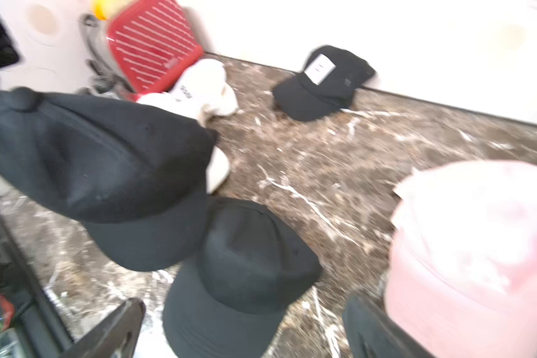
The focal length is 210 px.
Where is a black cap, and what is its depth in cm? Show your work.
Pixel: (318, 92)
Opposite edges: (305, 65), (344, 108)
Apparent size = √((344 − 305)² + (108 − 65)²) = 58 px
True size ≈ 13.4 cm
Depth = focal length × true size ÷ apparent size = 210 × 13.4 ÷ 58 = 48.5 cm
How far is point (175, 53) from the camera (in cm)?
62.5
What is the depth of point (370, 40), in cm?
46.9
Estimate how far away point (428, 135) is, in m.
0.405
